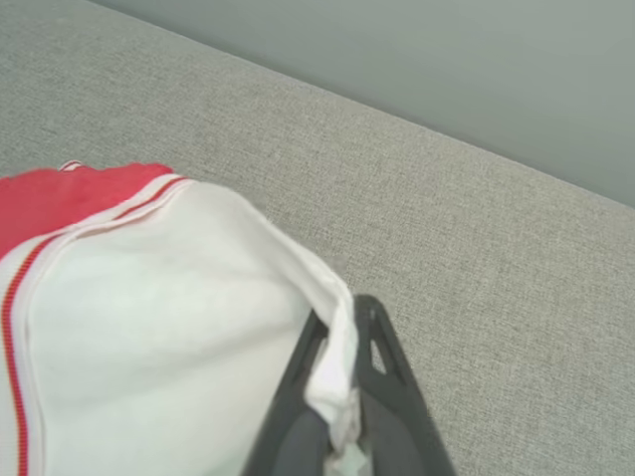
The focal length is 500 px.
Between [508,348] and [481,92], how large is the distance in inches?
11.96

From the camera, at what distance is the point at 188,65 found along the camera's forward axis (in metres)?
0.333

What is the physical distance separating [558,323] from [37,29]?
37.0cm

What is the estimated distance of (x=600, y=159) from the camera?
477mm

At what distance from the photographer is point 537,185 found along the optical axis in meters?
0.331

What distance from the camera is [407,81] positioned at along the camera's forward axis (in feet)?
1.651

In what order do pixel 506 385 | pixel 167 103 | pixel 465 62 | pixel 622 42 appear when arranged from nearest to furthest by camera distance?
1. pixel 506 385
2. pixel 167 103
3. pixel 622 42
4. pixel 465 62

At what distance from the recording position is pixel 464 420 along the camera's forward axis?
23.3 centimetres

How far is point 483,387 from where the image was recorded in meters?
0.243

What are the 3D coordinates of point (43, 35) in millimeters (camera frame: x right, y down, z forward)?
(-176, -130, 322)

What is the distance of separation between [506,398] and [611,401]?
0.203 ft

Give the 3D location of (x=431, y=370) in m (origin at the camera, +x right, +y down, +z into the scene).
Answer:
(0.057, 0.067, 0.242)

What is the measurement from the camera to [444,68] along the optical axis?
47.4 cm

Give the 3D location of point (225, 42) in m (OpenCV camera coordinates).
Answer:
(-0.101, -0.216, 0.556)

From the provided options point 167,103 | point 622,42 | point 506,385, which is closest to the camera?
point 506,385

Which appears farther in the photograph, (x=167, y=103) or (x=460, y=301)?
(x=167, y=103)

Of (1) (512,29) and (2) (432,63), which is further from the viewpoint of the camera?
(2) (432,63)

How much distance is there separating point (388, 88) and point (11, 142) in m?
0.362

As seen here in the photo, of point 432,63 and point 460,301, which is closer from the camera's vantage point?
point 460,301

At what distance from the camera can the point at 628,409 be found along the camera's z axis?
251mm

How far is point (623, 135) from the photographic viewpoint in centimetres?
44.6

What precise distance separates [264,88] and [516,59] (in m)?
0.240

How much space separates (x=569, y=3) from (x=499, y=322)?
0.891ft
